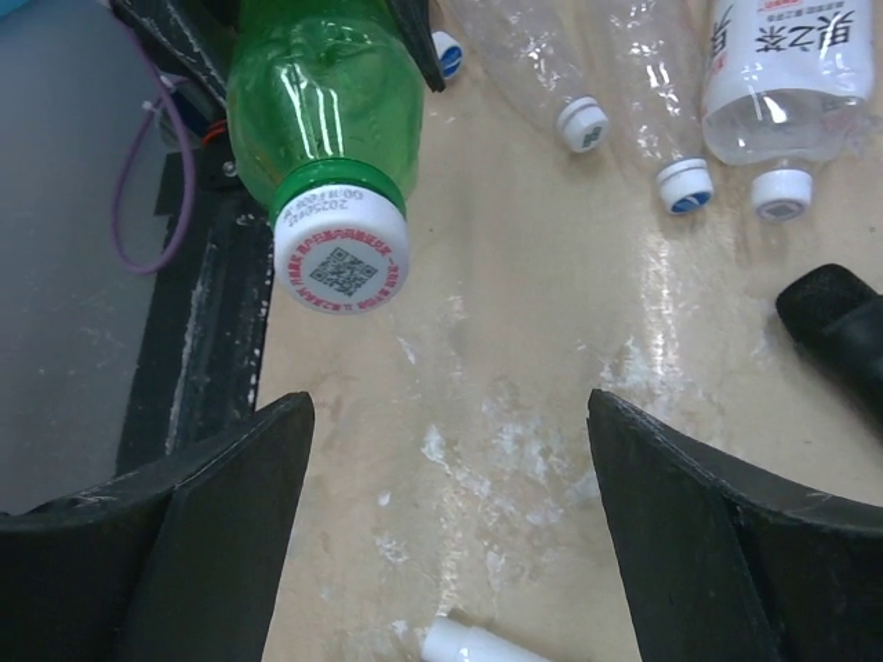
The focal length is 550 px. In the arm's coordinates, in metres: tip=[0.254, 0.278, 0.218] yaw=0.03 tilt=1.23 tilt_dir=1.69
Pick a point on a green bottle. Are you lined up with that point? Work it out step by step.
Green bottle: at (326, 83)
Going straight down, the gripper lands at: (534, 476)
Offset right in the picture ≈ -0.017 m
Offset up in the picture ≈ 0.070 m
Picture right, in the arm's axes = (cos(yaw), sin(yaw)) = (cos(0.03), sin(0.03)) = (1.000, 0.030)
Picture up, in the arm's axes = (-sin(yaw), cos(yaw)) = (-0.030, 1.000)
Move = offset right × picture right + offset up × picture up = -0.017 × (1.000, 0.030) + 0.070 × (-0.030, 1.000) = (-0.019, 0.069) m
Goal = tip + move = (0.254, 0.278) + (-0.019, 0.069) = (0.235, 0.347) m
Distance to move = √((-0.019)² + 0.069²) = 0.072 m
Lined up (within 0.02 m)? 0.072 ≥ 0.02, so no
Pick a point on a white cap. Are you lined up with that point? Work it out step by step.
White cap: at (338, 235)
Going straight down, the gripper lands at: (534, 476)
Offset right in the picture ≈ -0.008 m
Offset up in the picture ≈ 0.024 m
Picture right, in the arm's axes = (cos(yaw), sin(yaw)) = (cos(0.03), sin(0.03)) = (1.000, 0.030)
Picture up, in the arm's axes = (-sin(yaw), cos(yaw)) = (-0.030, 1.000)
Move = offset right × picture right + offset up × picture up = -0.008 × (1.000, 0.030) + 0.024 × (-0.030, 1.000) = (-0.009, 0.024) m
Goal = tip + move = (0.254, 0.278) + (-0.009, 0.024) = (0.245, 0.302) m
Distance to move = √((-0.009)² + 0.024²) = 0.026 m
Lined up (within 0.02 m)? 0.026 ≥ 0.02, so no
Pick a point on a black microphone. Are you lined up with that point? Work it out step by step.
Black microphone: at (829, 309)
Going straight down, the gripper lands at: (534, 476)
Offset right in the picture ≈ 0.163 m
Offset up in the picture ≈ 0.075 m
Picture right, in the arm's axes = (cos(yaw), sin(yaw)) = (cos(0.03), sin(0.03)) = (1.000, 0.030)
Picture up, in the arm's axes = (-sin(yaw), cos(yaw)) = (-0.030, 1.000)
Move = offset right × picture right + offset up × picture up = 0.163 × (1.000, 0.030) + 0.075 × (-0.030, 1.000) = (0.161, 0.080) m
Goal = tip + move = (0.254, 0.278) + (0.161, 0.080) = (0.415, 0.358) m
Distance to move = √(0.161² + 0.080²) = 0.180 m
Lined up (within 0.02 m)? 0.180 ≥ 0.02, so no
